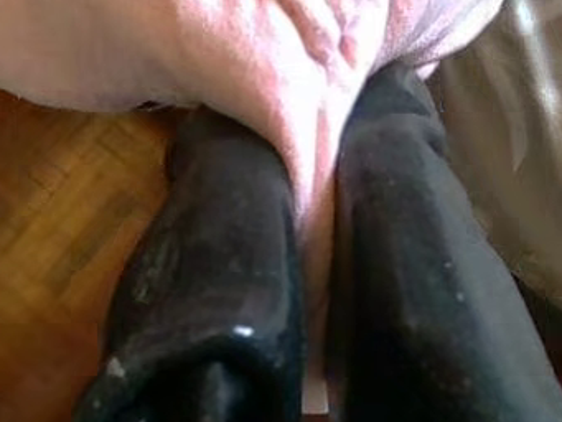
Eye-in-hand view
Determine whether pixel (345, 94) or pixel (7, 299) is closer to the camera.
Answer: Pixel (345, 94)
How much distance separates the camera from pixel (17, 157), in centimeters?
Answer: 68.7 cm
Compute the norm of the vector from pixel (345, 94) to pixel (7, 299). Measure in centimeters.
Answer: 68.0 cm
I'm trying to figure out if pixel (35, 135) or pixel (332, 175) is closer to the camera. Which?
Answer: Pixel (332, 175)
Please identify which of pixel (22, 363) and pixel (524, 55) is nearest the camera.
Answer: Pixel (524, 55)
